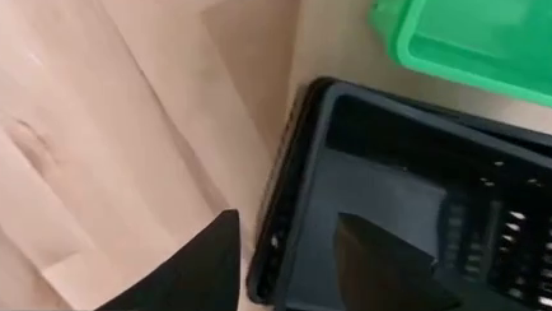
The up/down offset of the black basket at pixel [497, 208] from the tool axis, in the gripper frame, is 0.06 m down.
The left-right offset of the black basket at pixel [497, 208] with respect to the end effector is 0.13 m to the right.
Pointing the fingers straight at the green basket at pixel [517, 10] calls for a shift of 0.14 m to the right and 0.05 m up.
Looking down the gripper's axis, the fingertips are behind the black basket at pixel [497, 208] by 0.12 m.
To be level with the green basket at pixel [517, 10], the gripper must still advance 0.15 m.
